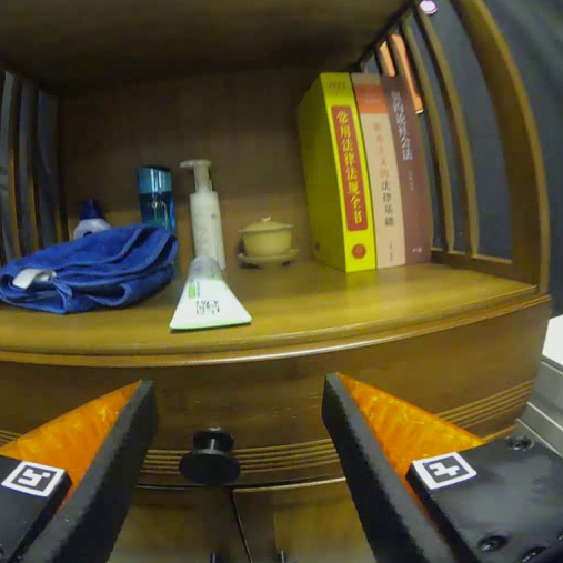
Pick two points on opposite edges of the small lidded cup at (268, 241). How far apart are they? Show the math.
True size ≈ 7.7 cm
Opposite edges: (238, 245), (293, 239)
Size in the image = √((293 - 238)² + (245 - 239)²) = 55 px
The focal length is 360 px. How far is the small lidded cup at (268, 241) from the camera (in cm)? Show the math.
Depth = focal length · true size / size in the image = 360 · 7.7 / 55 = 50.4 cm
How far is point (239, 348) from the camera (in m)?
0.218
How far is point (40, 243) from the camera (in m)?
0.505
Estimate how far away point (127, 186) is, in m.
0.542
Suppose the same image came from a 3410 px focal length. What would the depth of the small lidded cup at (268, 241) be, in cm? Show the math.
Depth = focal length · true size / size in the image = 3410 · 7.7 / 55 = 477.4 cm
